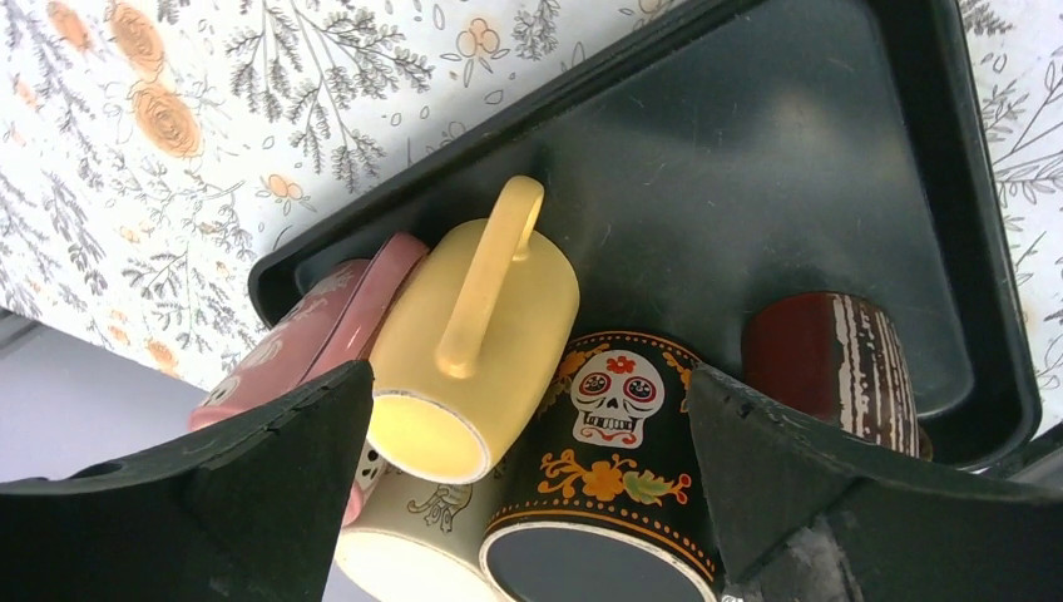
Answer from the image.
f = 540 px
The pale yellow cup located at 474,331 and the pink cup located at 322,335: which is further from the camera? The pink cup is more distant.
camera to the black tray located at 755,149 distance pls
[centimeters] The camera is 20.8 centimeters from the black tray located at 755,149.
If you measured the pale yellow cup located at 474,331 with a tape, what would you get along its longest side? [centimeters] My estimate is 11.9 centimeters.
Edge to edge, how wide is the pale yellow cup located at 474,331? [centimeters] I'd estimate 7.0 centimeters.
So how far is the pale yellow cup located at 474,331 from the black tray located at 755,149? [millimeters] They're about 129 millimeters apart.
